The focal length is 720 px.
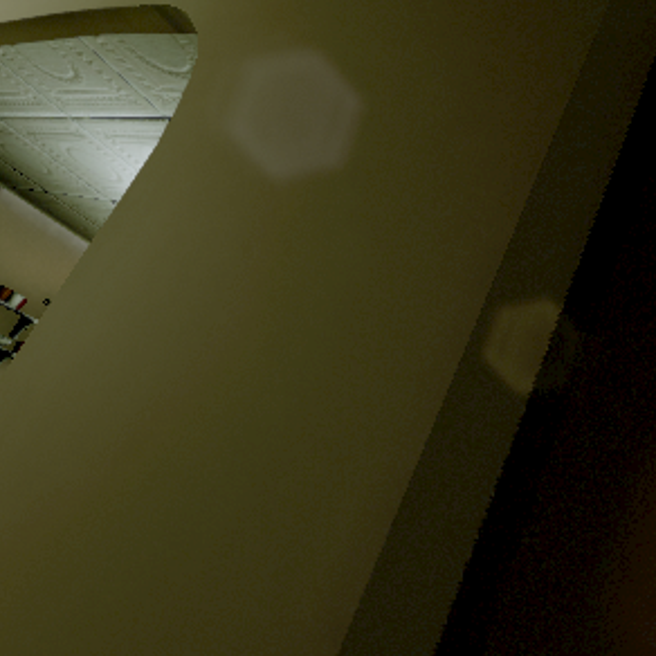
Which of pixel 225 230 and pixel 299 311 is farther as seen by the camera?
pixel 225 230

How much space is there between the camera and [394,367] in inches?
35.6

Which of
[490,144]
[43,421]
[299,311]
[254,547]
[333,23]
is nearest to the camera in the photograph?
[254,547]

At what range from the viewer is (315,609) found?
82cm

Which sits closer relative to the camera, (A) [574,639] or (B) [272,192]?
(A) [574,639]

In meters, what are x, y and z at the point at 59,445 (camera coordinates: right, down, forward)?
(-0.40, 0.17, 1.22)

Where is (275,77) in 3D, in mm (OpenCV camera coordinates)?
(-97, -499, 1398)

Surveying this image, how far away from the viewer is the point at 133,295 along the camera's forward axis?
4.28ft

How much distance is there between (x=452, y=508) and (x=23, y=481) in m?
0.75

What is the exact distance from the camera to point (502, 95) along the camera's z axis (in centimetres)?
102

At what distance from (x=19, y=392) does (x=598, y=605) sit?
1.01m

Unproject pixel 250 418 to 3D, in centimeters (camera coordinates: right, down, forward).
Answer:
(-10, 11, 101)

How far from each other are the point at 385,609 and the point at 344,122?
2.53ft

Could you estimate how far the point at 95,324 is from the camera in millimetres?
1328

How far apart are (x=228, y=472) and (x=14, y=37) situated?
2280mm

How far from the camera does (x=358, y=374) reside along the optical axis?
3.06 feet

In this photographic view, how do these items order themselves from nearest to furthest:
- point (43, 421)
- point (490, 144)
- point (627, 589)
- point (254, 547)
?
point (254, 547) < point (490, 144) < point (627, 589) < point (43, 421)

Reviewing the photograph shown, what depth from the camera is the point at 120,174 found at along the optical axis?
5.07 metres

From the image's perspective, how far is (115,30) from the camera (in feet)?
7.26

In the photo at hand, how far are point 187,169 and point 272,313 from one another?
475 millimetres

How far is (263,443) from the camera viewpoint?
97cm

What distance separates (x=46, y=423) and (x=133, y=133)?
3.28m

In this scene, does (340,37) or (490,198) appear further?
(340,37)
